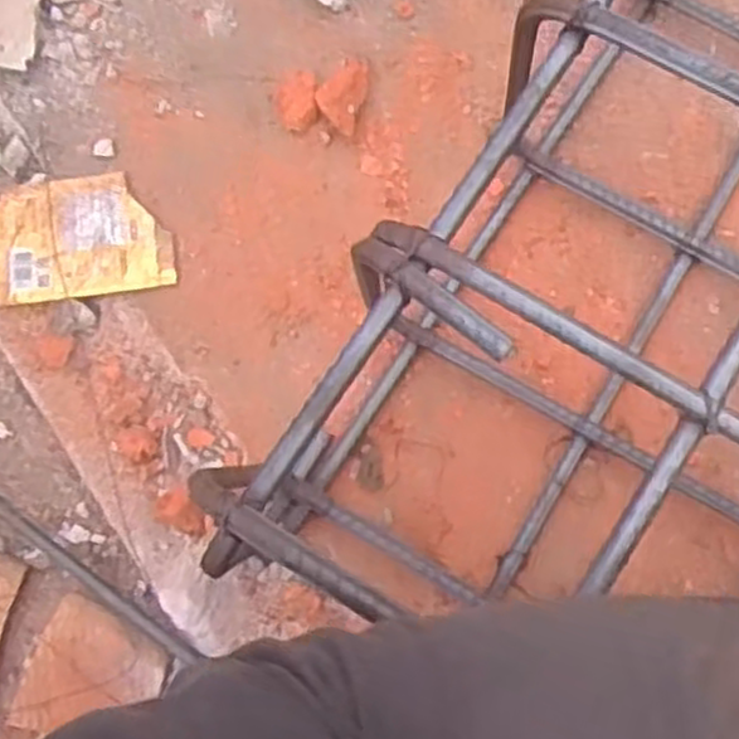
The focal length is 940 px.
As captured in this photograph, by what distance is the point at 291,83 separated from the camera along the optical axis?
0.552 m

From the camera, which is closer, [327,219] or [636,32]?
[636,32]

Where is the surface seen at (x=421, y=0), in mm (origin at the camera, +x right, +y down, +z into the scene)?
(32, -228, 560)

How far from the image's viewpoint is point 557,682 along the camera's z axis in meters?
0.247

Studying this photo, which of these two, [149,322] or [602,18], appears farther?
[149,322]

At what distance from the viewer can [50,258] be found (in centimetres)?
55.6

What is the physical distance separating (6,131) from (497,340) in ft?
1.229

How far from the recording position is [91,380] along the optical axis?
21.78 inches

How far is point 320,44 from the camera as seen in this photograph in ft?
1.816

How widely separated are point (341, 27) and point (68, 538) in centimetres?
33.3

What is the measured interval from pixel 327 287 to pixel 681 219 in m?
0.211

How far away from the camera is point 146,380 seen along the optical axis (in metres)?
0.556

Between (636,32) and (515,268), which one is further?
(515,268)

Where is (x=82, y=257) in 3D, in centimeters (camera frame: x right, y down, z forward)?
(-16.7, -6.6, 55.6)

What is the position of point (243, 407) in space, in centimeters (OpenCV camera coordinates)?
(-7.2, 2.0, 55.0)

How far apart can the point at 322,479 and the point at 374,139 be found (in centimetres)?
20.0

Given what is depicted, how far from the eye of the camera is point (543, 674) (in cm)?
24.7

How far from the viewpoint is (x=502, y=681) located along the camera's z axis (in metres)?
0.244

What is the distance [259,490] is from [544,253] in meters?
0.266

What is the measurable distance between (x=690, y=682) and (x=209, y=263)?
37.9 cm

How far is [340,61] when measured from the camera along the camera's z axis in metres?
0.551
